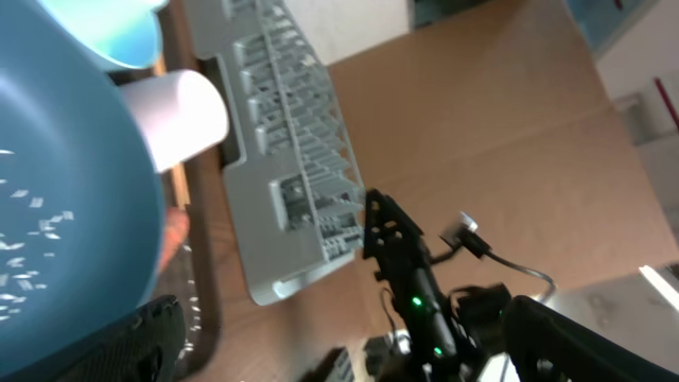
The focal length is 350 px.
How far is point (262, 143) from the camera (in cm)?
41.9
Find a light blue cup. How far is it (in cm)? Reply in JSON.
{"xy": [114, 27], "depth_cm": 23.2}
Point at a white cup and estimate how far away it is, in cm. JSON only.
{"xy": [175, 102], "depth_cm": 23.4}
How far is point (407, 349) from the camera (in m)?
0.41
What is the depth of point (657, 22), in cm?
150.4
